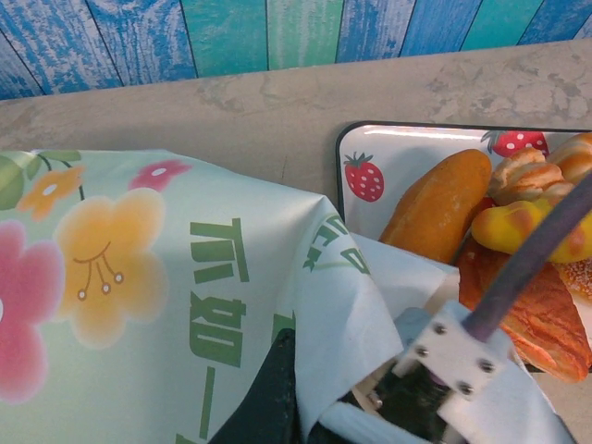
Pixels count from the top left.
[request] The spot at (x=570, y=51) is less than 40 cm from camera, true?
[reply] no
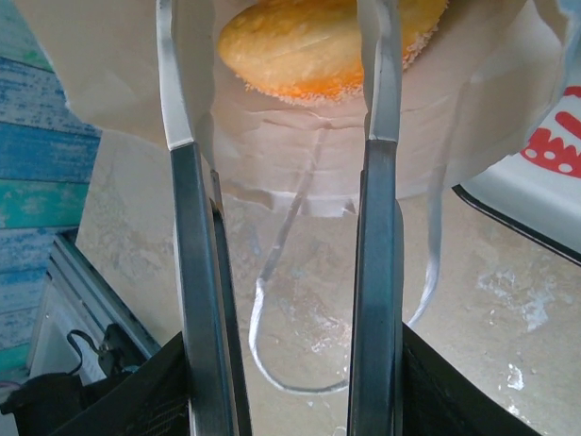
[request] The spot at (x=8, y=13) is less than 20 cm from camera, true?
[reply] no
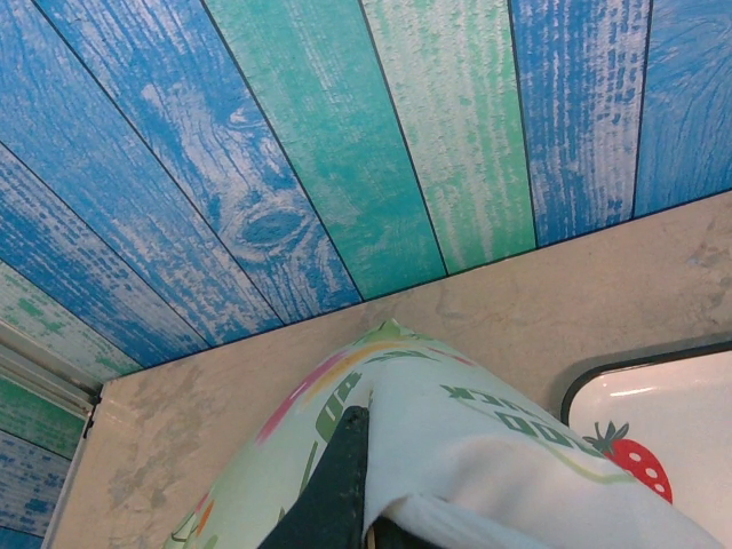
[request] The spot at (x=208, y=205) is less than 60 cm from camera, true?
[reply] yes
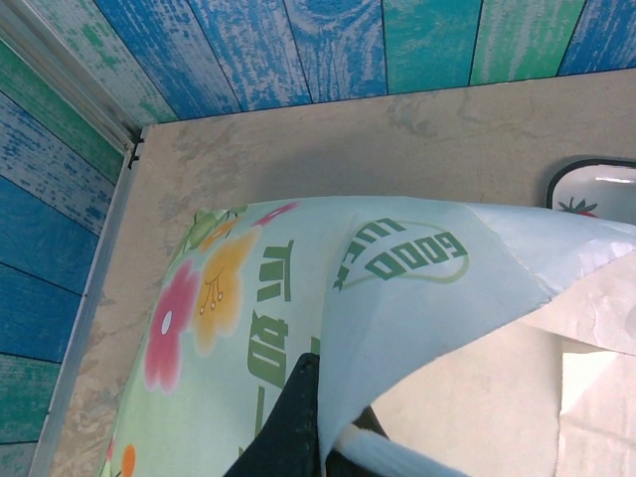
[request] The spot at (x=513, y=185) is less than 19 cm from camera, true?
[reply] no
